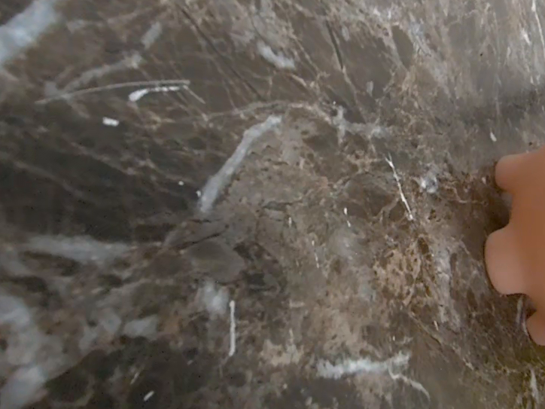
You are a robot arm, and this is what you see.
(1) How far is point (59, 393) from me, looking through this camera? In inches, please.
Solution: 3.9
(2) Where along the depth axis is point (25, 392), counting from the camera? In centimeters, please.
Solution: 9.4
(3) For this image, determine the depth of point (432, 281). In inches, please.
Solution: 7.7
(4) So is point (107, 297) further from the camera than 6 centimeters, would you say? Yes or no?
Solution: yes
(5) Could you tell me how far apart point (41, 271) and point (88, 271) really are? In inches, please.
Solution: 0.3
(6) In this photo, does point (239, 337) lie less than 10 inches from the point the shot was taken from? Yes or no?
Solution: yes
